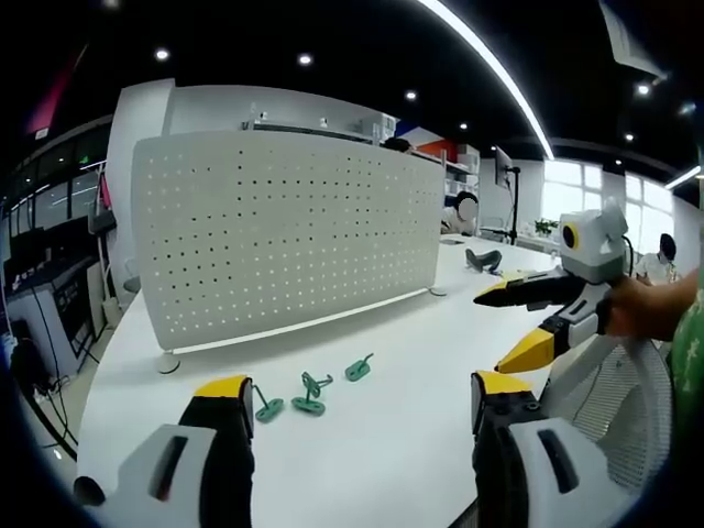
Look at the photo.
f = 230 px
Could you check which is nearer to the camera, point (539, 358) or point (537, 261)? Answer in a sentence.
Between point (539, 358) and point (537, 261), the one more in the foreground is point (539, 358).

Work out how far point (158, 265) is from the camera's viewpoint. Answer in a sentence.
Point (158, 265) has a depth from the camera of 26.8 cm.

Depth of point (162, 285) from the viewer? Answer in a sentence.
In camera coordinates, point (162, 285) has a depth of 27.6 cm.

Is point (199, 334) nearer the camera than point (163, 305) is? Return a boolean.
false

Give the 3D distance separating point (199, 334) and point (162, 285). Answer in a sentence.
Taking depth into account, point (199, 334) and point (162, 285) are 11.2 cm apart.

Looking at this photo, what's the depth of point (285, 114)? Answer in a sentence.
The distance between the camera and point (285, 114) comes out to 236.5 cm.

